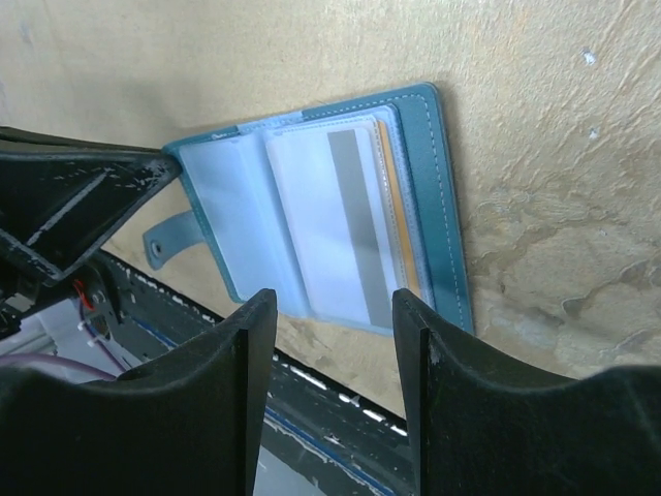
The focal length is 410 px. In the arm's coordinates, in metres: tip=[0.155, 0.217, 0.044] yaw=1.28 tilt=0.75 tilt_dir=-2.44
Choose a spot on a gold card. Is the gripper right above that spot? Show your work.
Gold card: pixel (398, 196)
Going straight down, the gripper lands at: (376, 265)
Offset right in the image ≈ 0.008 m
Offset up in the image ≈ 0.033 m
Image right, in the arm's axes = (cos(yaw), sin(yaw)) = (cos(1.28), sin(1.28)) = (0.287, 0.958)
Image up, in the arm's axes = (-sin(yaw), cos(yaw)) = (-0.958, 0.287)
Move = offset right * image right + offset up * image up = 0.008 * (0.287, 0.958) + 0.033 * (-0.958, 0.287) = (-0.029, 0.017) m
New position = tip + move = (0.155, 0.217) + (-0.029, 0.017) = (0.126, 0.234) m
Distance to move = sqrt((-0.029)^2 + 0.017^2) = 0.034 m
Lined up (within 0.02 m)? 0.034 >= 0.02, so no
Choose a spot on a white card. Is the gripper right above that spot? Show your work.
White card: pixel (331, 207)
Going straight down, the gripper lands at: (376, 265)
Offset right in the image ≈ -0.023 m
Offset up in the image ≈ 0.021 m
Image right, in the arm's axes = (cos(yaw), sin(yaw)) = (cos(1.28), sin(1.28)) = (0.287, 0.958)
Image up, in the arm's axes = (-sin(yaw), cos(yaw)) = (-0.958, 0.287)
Move = offset right * image right + offset up * image up = -0.023 * (0.287, 0.958) + 0.021 * (-0.958, 0.287) = (-0.027, -0.016) m
New position = tip + move = (0.155, 0.217) + (-0.027, -0.016) = (0.128, 0.201) m
Distance to move = sqrt((-0.027)^2 + (-0.016)^2) = 0.031 m
Lined up (within 0.02 m)? 0.031 >= 0.02, so no
